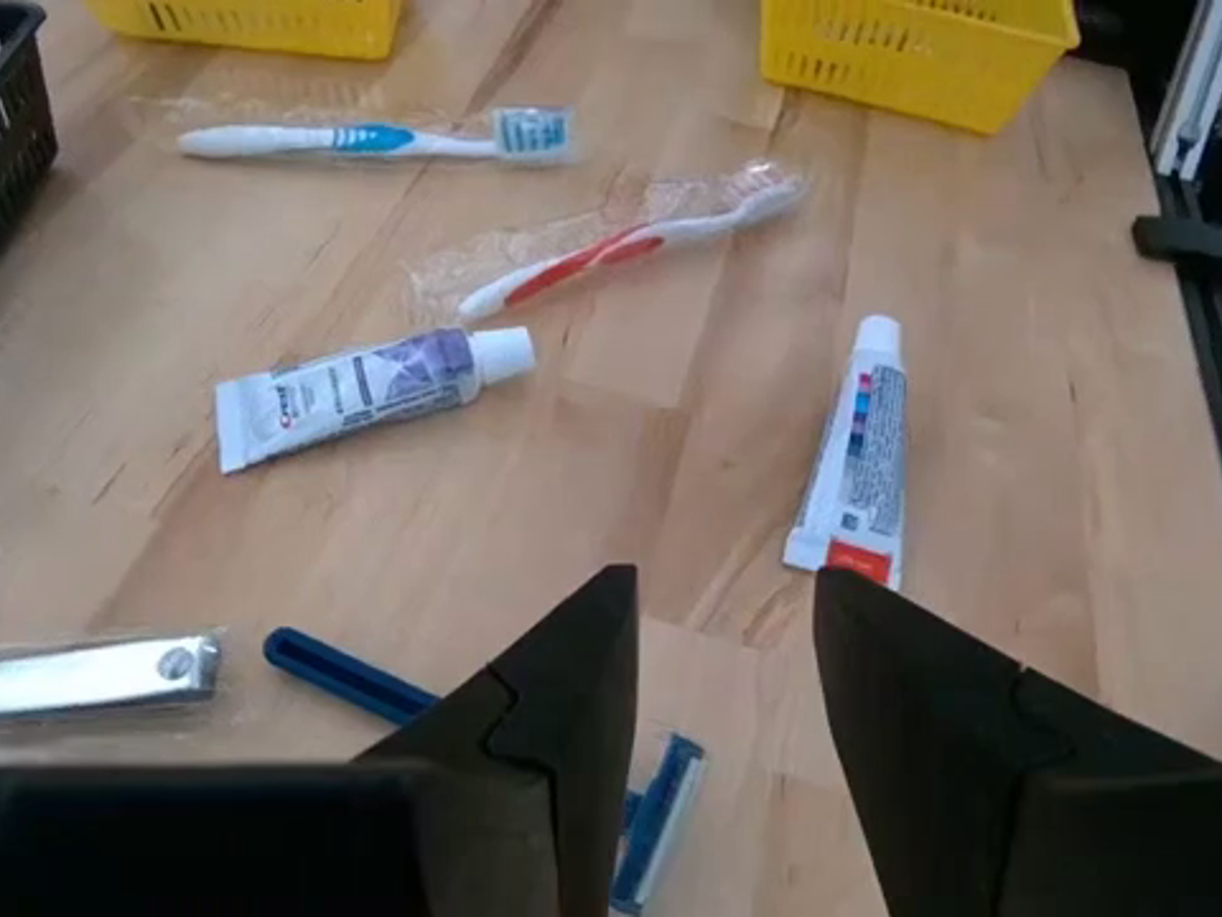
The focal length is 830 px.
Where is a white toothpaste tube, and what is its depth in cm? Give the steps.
Position in the image: (283, 408)
Edges: (220, 429), (530, 338)
Size in pixels = √((530 − 220)² + (429 − 338)²) = 323 px
Real size ≈ 10.0 cm
Distance = focal length × real size ÷ size in pixels = 830 × 10.0 ÷ 323 = 25.7 cm
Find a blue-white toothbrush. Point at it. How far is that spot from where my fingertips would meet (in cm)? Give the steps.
Where the fingertips would meet: pixel (732, 610), depth ≈ 11.0 cm
Blue-white toothbrush: pixel (528, 138), depth ≈ 34.7 cm
Ahead = object depth − fingertip depth = 34.7 − 11.0 = 23.7 cm
Right of the fingertips ≈ -6.4 cm
Down from the fingertips ≈ -15.7 cm
Distance = √(ahead² + right² + down²) = √(23.7² + (-6.4)² + (-15.7)²) = 29.1 cm
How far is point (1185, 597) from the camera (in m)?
0.267
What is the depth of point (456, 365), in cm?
26.0
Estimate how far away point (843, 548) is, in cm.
25.4
